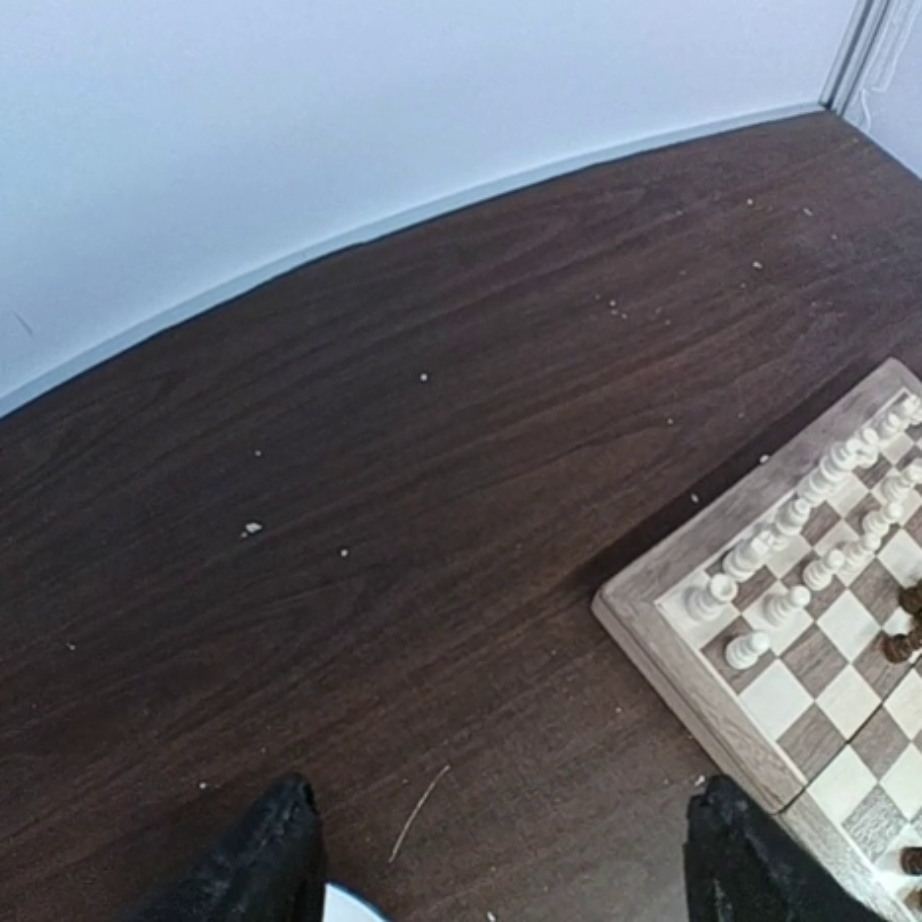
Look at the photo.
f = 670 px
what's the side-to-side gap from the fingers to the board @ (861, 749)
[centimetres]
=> right: 17.9 cm
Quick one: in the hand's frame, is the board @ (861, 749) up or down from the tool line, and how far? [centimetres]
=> down: 15.8 cm
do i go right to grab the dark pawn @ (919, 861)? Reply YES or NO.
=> YES
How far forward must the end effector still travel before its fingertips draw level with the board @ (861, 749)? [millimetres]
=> 136 mm
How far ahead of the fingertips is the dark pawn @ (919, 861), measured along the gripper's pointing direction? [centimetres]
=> 8.1 cm
